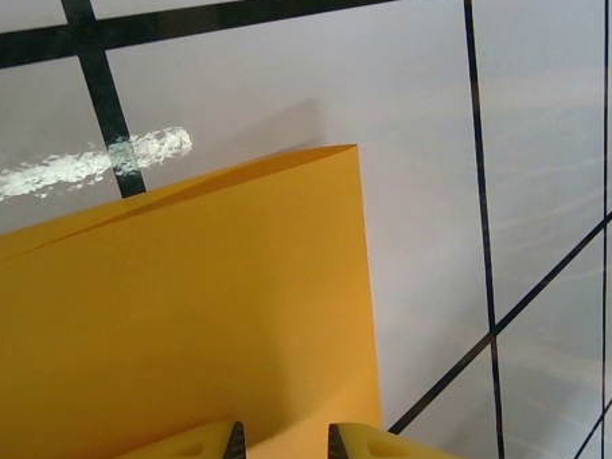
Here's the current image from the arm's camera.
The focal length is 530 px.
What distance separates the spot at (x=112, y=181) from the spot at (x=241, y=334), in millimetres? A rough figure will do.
32 mm

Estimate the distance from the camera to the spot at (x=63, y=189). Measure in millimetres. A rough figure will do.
70 mm

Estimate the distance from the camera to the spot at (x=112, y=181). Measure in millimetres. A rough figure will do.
74 mm

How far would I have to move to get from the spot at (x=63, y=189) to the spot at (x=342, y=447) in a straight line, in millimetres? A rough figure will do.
54 mm

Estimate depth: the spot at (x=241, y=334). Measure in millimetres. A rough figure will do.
86 mm

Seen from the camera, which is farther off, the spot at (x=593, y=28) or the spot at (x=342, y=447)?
The spot at (x=593, y=28)

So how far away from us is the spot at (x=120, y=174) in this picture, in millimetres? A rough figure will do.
75 mm

